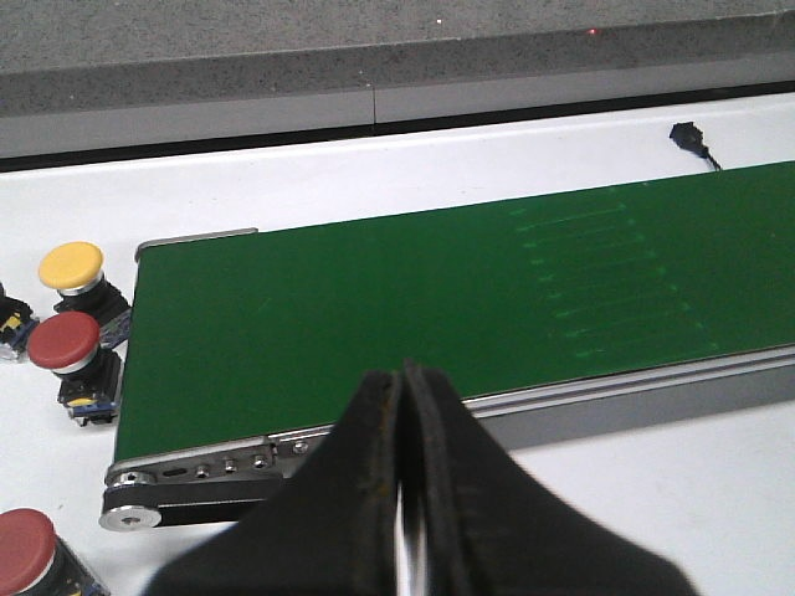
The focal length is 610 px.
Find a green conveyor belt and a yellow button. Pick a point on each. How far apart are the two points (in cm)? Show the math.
Green conveyor belt: at (519, 292), depth ≈ 37.5 cm
Yellow button: at (72, 263), depth ≈ 38.4 cm
Gap in the image plane ≈ 27.9 cm
Depth gap = 38.4 - 37.5 = 0.9 cm
Straight-line distance = √(gap in the image plane² + depth gap²) = √(27.9² + 0.9²) = 27.9 cm
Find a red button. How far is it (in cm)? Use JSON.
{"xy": [67, 335], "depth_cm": 34.8}
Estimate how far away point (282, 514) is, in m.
0.07
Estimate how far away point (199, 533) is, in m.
0.35
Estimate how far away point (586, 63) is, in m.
0.57
